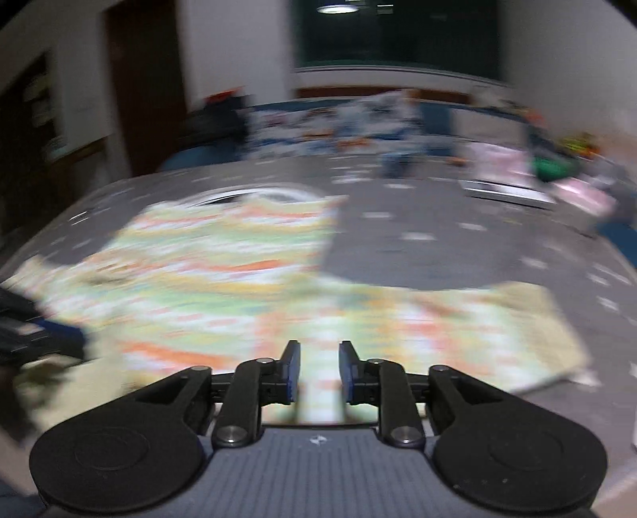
Estimate the camera's range to the spot at pixel (211,154).

About 1.5 m

Compute the depth of the spot at pixel (369,51) in camera coordinates.

About 2.1 m

Is it the spot at pixel (246,148) or the spot at pixel (404,339) that's closer to the camera?

The spot at pixel (404,339)

Say which is more distant from the camera: the spot at pixel (247,115) or the spot at pixel (205,142).

The spot at pixel (247,115)

